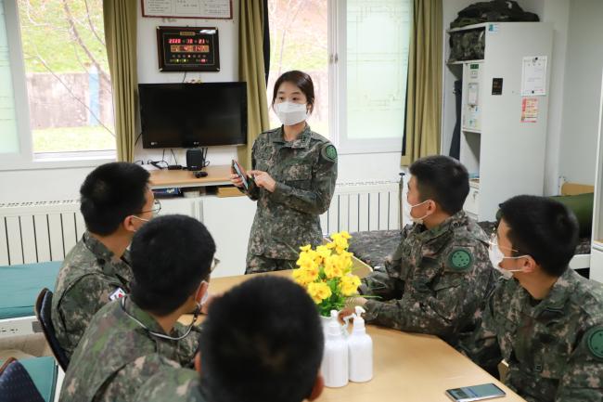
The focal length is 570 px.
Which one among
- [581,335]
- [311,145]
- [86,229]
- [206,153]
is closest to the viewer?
[581,335]

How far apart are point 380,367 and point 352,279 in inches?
10.7

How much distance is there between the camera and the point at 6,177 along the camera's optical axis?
15.1 ft

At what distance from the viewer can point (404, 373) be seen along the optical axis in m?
1.65

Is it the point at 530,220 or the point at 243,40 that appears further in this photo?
the point at 243,40

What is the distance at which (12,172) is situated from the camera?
4.60m

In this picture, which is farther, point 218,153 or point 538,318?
point 218,153

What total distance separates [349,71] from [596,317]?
4.00 metres

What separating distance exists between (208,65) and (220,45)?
22 cm

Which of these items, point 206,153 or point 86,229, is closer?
point 86,229

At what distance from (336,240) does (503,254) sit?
0.51 meters

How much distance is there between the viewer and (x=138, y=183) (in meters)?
1.88

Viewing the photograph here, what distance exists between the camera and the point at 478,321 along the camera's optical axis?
1.98 metres

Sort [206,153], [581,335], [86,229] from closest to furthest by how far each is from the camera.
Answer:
[581,335]
[86,229]
[206,153]

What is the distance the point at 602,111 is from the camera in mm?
3615

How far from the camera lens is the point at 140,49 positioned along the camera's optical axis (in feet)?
15.4

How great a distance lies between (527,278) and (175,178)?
10.4ft

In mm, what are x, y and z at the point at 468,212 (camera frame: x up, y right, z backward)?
(-104, 1558, -5277)

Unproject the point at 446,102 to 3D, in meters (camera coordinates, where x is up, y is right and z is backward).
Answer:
(0.95, 1.40, -5.47)

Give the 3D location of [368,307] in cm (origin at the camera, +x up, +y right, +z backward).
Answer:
(-37, 23, -198)

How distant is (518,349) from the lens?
1.75 meters

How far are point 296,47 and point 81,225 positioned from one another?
2417 mm

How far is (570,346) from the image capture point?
159 cm
